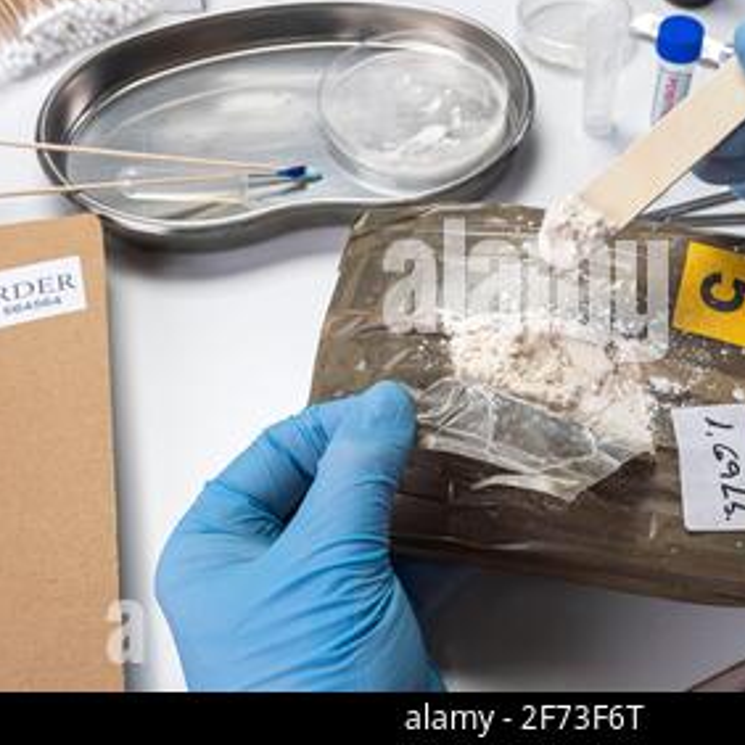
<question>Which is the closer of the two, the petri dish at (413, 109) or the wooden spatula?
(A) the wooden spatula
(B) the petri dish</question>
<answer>A</answer>
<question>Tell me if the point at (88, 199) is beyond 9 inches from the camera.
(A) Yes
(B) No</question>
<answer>A</answer>
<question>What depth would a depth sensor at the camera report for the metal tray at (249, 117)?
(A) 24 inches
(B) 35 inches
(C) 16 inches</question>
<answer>A</answer>
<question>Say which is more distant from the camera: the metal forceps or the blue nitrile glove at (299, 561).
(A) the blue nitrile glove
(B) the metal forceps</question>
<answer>B</answer>
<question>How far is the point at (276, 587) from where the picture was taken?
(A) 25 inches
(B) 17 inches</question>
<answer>B</answer>
